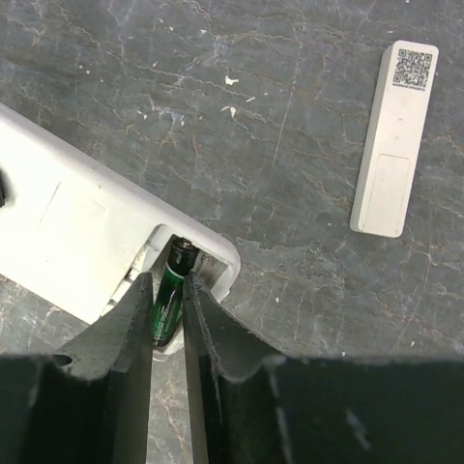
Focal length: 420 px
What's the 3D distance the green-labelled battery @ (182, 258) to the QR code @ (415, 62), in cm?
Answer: 28.7 cm.
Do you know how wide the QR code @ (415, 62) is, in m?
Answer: 0.025 m.
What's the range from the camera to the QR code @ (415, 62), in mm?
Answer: 315 mm.
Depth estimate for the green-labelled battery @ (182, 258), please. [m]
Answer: 0.141 m.
